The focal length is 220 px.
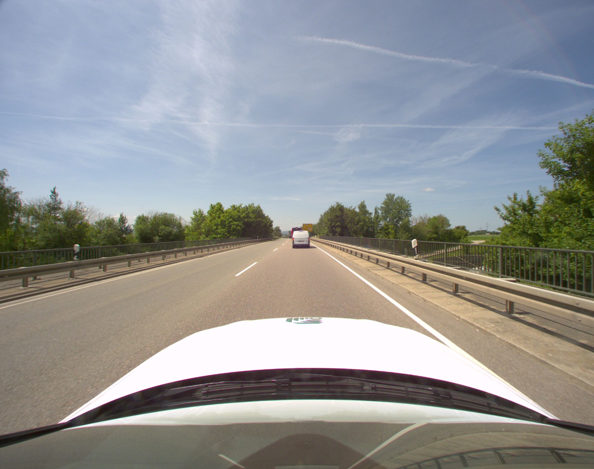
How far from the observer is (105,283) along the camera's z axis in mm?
7782

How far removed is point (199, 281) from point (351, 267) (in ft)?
19.7

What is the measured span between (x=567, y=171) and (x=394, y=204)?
64115 millimetres

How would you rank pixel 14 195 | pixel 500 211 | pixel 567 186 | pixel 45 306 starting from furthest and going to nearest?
pixel 14 195, pixel 500 211, pixel 567 186, pixel 45 306

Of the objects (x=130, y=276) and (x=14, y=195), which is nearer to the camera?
(x=130, y=276)

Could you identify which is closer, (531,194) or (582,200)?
(582,200)

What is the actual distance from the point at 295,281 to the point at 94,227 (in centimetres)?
5413

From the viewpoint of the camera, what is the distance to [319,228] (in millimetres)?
63959

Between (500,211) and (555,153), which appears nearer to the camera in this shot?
(555,153)

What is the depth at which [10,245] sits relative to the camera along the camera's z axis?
30.4 metres

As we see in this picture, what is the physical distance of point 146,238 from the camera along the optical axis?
52.1 meters

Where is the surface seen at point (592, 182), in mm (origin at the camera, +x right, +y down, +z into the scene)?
(8765, -1500, 6684)

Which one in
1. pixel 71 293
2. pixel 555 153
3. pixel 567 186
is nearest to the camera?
pixel 71 293

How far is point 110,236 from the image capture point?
3843cm

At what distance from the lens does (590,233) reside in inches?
249

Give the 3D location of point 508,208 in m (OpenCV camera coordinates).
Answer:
(8.33, -0.98, 8.91)

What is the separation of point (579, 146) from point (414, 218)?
7186 centimetres

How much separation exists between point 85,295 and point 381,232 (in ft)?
215

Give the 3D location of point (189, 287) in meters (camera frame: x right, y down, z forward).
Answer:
(-3.38, 1.62, 6.70)

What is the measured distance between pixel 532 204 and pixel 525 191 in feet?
1.92

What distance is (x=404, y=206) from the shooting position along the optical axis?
212 feet

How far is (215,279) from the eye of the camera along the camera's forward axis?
25.0 feet

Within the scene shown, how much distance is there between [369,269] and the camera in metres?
8.83
